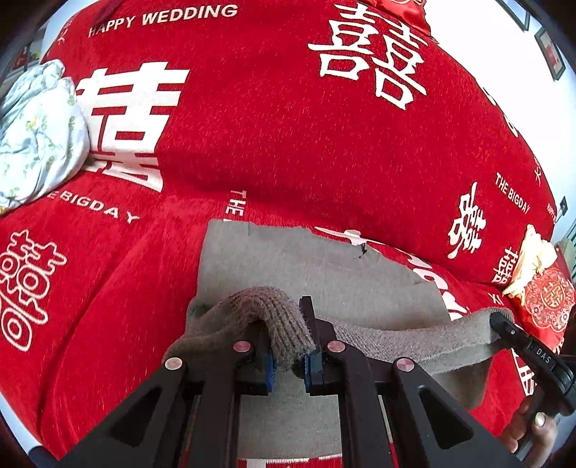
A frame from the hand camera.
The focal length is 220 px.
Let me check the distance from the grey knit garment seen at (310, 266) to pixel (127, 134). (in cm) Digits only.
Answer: 45.3
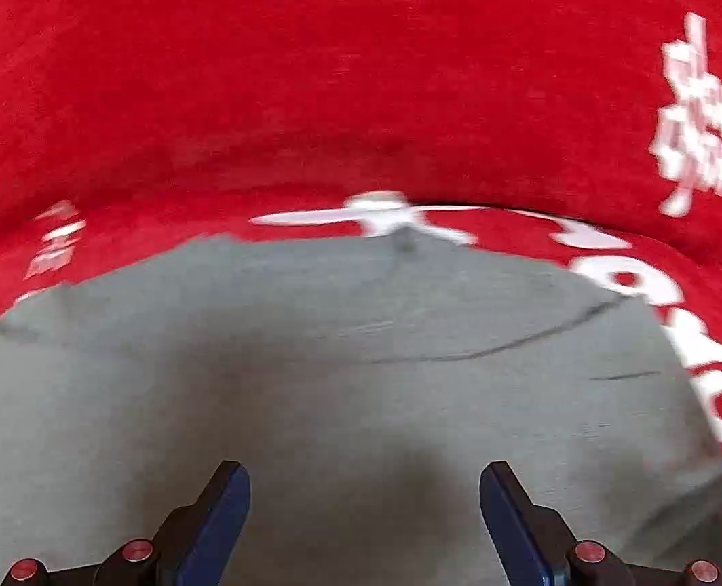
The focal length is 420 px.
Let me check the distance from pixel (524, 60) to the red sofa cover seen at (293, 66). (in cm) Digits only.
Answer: 14.9
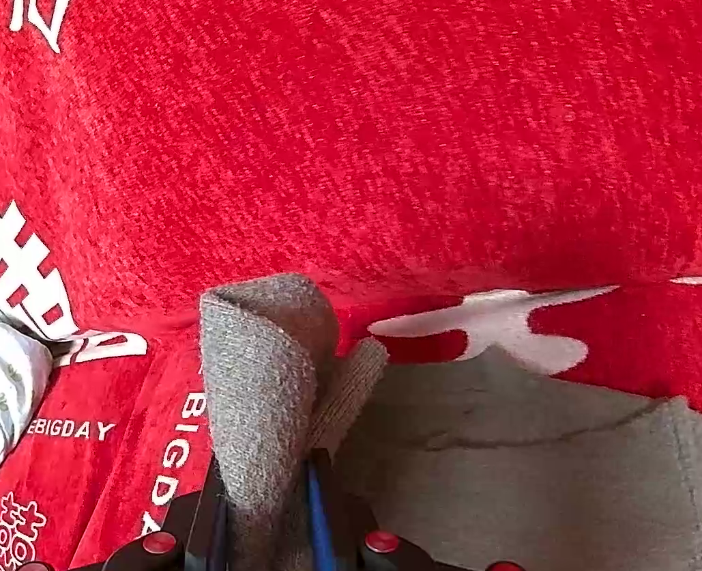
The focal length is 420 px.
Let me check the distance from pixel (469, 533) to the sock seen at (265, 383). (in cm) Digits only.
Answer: 14.2
